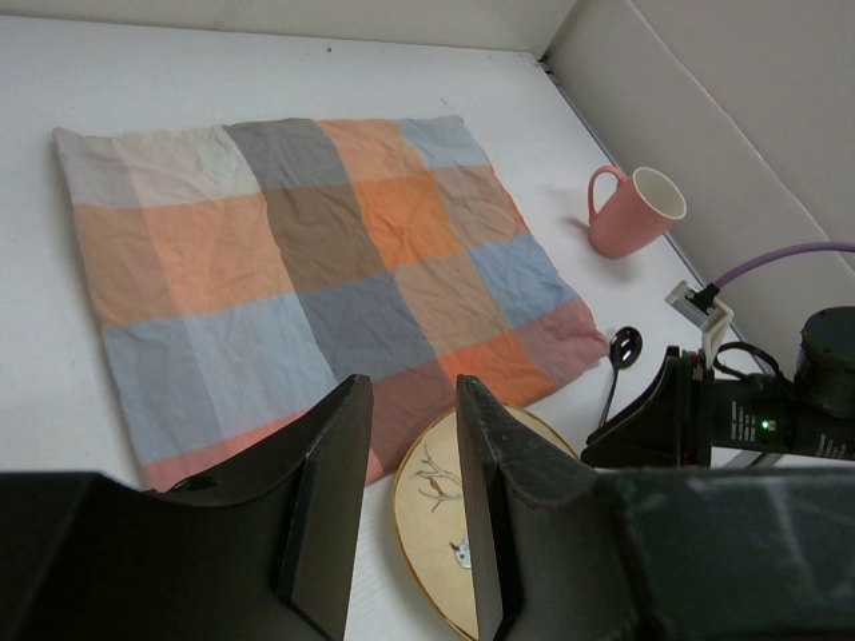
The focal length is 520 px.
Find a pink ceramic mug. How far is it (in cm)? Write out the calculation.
Position in the image: (645, 206)
Opposite edges: (589, 212), (686, 212)
Size in the image = 686 - 589 = 97 px
Actual size ≈ 11.7 cm
Distance from the camera = focal length * actual size / size in the image = 520 * 11.7 / 97 = 62.7 cm
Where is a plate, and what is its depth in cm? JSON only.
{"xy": [429, 513], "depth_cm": 41.1}
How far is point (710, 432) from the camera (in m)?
0.392
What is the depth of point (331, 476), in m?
0.096
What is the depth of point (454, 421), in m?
0.455
